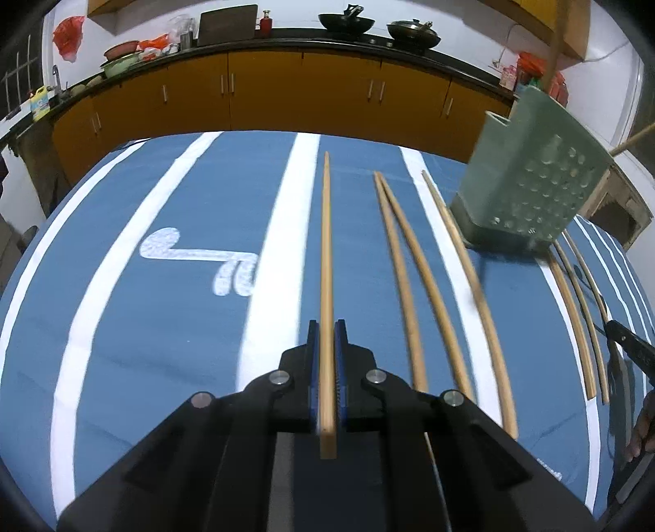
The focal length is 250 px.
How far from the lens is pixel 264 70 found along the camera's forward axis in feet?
3.049

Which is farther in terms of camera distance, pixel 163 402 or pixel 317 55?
pixel 317 55

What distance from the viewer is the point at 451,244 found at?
189 millimetres

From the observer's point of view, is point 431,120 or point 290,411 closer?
point 290,411

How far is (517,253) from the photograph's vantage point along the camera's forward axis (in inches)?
7.64

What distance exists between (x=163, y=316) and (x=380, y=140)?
54.81 inches

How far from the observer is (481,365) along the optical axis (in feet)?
0.408

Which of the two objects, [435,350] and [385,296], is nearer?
[435,350]

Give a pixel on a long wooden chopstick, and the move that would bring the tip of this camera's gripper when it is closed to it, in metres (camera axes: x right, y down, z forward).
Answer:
(326, 245), offset (0.000, -0.049, 0.037)

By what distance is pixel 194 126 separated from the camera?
3.738ft

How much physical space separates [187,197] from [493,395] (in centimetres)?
27.3

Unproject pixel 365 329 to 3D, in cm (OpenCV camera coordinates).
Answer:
(2.1, 3.4, 13.5)

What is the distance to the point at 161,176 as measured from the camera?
210mm

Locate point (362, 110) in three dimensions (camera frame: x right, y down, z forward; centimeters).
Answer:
(18.4, -80.8, 110.9)

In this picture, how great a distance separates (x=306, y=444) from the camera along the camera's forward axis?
9.3cm

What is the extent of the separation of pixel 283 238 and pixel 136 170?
220 mm

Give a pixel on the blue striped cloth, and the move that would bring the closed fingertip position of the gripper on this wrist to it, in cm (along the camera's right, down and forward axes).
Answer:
(163, 327), offset (-9.3, 0.0, -1.2)

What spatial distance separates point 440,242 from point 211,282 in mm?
171

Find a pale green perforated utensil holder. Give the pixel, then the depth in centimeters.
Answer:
(528, 184), 13.5 centimeters

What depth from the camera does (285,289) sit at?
14.5 centimetres
